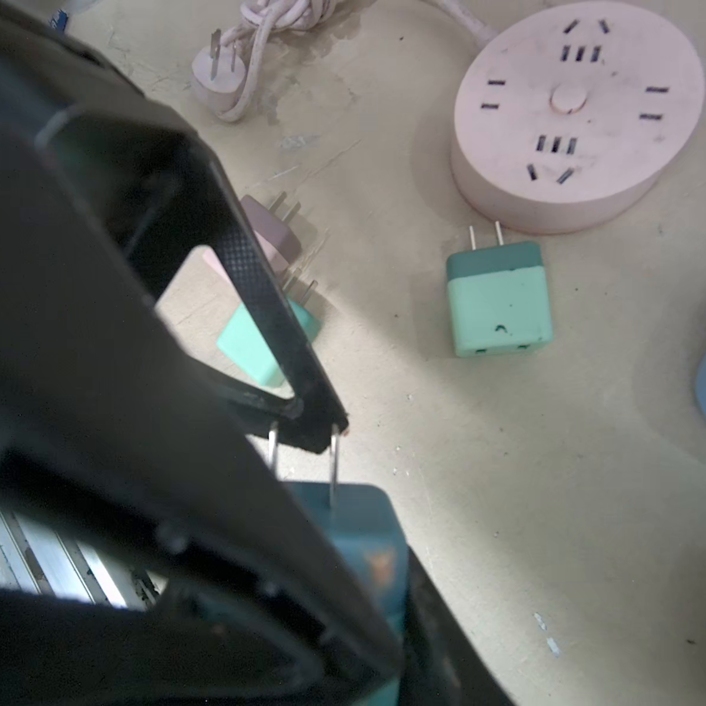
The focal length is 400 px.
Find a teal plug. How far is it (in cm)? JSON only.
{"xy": [496, 277], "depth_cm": 18.1}
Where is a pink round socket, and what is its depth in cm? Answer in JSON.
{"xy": [579, 101], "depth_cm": 18.1}
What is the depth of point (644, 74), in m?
0.176
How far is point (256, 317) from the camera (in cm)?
10.0
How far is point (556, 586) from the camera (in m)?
0.175
